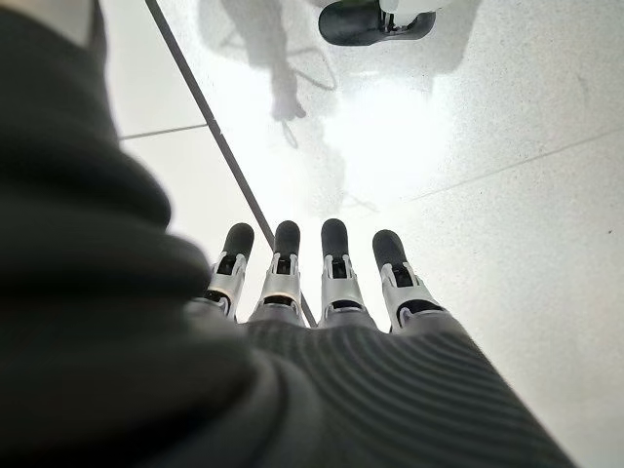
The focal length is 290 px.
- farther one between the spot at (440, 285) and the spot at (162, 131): the spot at (440, 285)
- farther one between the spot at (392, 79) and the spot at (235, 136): the spot at (235, 136)
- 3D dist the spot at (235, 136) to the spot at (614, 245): 75 cm
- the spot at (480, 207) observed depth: 55 cm
